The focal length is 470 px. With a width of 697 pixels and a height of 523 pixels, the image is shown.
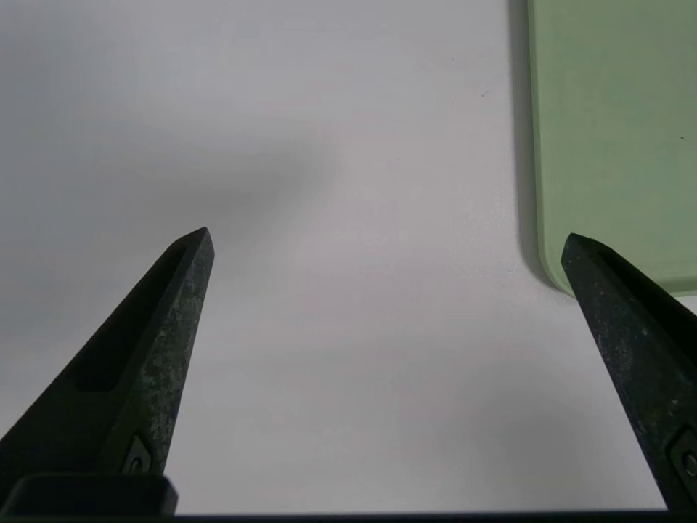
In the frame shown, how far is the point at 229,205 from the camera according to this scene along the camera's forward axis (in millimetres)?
250

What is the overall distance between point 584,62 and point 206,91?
20.3 centimetres

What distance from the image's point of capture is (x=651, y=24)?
0.823ft

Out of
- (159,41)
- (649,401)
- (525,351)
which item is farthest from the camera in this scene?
(525,351)

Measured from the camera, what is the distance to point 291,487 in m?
0.265

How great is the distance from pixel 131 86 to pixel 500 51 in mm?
196

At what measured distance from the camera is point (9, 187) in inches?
9.61

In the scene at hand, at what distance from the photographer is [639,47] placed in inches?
9.91

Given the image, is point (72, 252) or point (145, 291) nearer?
point (145, 291)

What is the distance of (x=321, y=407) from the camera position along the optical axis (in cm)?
26.2

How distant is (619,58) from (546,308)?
14.2cm

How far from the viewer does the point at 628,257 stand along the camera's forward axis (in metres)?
0.260

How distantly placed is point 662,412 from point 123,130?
256 mm

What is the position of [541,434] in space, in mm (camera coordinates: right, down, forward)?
(113, 100, 269)

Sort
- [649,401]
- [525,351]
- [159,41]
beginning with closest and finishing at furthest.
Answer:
[649,401], [159,41], [525,351]

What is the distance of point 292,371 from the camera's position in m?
0.259

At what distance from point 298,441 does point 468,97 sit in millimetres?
211

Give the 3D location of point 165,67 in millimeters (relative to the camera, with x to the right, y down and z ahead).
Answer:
(-95, -101, 243)

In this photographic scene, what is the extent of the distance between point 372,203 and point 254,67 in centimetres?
9.4

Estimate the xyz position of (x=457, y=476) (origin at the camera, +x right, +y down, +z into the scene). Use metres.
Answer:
(0.063, 0.124, 0.269)

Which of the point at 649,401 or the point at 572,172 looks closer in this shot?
the point at 649,401

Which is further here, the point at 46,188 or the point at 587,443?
the point at 587,443

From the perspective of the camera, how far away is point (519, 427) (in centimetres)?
26.8
